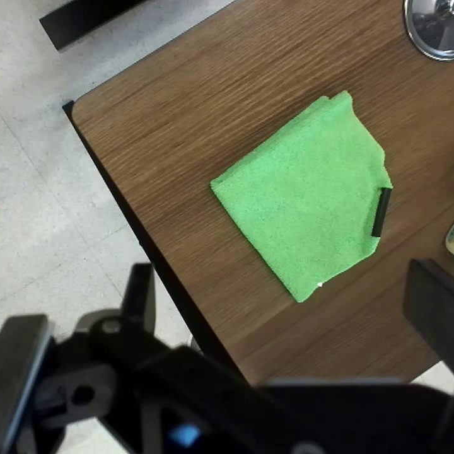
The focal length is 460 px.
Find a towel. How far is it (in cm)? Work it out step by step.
Pixel: (297, 193)
Endpoints: (254, 246), (381, 148)
Size in pixels = √((381 − 254)² + (246 − 148)²) = 160 px
True size ≈ 16.0 cm
Depth = focal length × true size ÷ size in pixels = 460 × 16.0 ÷ 160 = 46.0 cm
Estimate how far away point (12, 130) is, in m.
1.06
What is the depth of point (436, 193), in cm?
48.8
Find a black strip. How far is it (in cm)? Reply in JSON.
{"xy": [74, 17], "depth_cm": 102.3}
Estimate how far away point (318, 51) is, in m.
0.44
